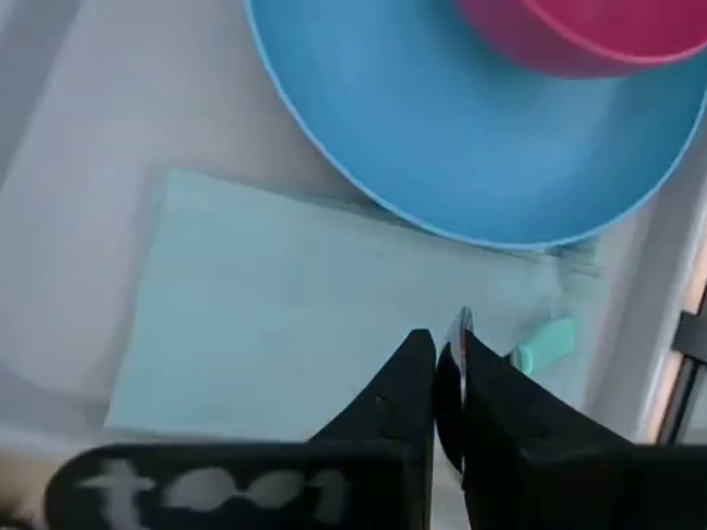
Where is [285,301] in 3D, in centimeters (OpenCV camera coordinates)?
(-3.3, 1.8, 23.8)

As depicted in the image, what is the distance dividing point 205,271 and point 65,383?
0.244 feet

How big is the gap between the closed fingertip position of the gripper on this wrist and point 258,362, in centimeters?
14.7

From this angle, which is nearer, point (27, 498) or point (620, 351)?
point (27, 498)

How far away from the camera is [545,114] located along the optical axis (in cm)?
25.9

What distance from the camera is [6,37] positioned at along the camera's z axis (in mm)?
212

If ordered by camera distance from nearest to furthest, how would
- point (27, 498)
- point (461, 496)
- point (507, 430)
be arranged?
point (507, 430), point (27, 498), point (461, 496)

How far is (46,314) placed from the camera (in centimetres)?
21.7

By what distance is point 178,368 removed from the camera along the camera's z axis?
228 mm

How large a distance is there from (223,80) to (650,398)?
0.955 ft

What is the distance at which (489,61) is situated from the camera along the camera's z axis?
25.4 centimetres

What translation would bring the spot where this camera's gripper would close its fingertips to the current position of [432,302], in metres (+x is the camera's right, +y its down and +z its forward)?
(0.022, 0.000, 0.147)

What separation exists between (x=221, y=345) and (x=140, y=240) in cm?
6.0

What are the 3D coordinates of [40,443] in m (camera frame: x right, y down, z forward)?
(-0.126, 0.073, 0.204)

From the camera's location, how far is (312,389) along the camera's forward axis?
242 mm

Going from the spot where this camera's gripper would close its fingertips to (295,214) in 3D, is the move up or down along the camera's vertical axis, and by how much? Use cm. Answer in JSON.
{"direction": "up", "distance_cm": 4.5}

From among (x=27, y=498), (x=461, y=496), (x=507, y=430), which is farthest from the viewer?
(x=461, y=496)

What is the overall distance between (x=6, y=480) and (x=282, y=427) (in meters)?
0.114

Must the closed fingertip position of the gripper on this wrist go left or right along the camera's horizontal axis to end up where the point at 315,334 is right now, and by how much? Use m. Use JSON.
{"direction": "left", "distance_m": 0.039}

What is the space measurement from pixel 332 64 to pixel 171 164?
0.293 feet

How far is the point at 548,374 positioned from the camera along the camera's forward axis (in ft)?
0.878

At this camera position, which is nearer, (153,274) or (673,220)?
(153,274)

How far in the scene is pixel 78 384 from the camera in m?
0.219

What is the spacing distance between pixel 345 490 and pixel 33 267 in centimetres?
22.6

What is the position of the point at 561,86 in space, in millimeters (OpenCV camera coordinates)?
(119, -102, 262)

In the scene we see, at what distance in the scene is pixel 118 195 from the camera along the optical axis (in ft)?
0.733

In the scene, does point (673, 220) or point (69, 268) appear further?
point (673, 220)
